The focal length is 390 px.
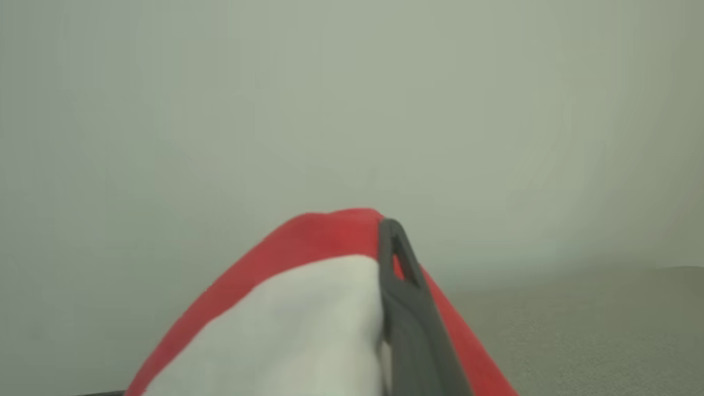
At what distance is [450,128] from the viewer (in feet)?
2.017

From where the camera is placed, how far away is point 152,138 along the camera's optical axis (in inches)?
21.25

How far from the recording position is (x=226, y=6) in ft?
1.632

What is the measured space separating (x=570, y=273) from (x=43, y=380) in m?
1.028

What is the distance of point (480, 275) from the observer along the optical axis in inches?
29.58

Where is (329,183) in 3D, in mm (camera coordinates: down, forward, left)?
(-22, 614, 33)

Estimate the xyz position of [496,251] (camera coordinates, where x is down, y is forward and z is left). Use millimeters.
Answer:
(103, 734, -279)

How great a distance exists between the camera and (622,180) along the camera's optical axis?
0.735 meters

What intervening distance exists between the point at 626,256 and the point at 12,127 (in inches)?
43.26

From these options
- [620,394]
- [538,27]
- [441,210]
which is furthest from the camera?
[441,210]

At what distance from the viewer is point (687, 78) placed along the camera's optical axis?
2.220 ft

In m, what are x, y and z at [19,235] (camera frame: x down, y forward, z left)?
(0.052, 0.545, 0.468)

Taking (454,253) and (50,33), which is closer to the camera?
(50,33)

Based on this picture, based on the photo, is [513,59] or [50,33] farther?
[513,59]

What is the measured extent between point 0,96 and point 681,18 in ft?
3.180

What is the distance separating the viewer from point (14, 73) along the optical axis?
18.89 inches

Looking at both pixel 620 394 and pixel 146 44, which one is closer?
pixel 620 394

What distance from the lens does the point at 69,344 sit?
622 mm

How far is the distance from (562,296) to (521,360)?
0.192 m

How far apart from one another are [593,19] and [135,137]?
0.671 meters

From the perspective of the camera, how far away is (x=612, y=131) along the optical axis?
2.243ft

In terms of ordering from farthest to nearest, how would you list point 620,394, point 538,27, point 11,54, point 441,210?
point 441,210, point 538,27, point 11,54, point 620,394

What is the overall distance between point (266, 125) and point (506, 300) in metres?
0.429
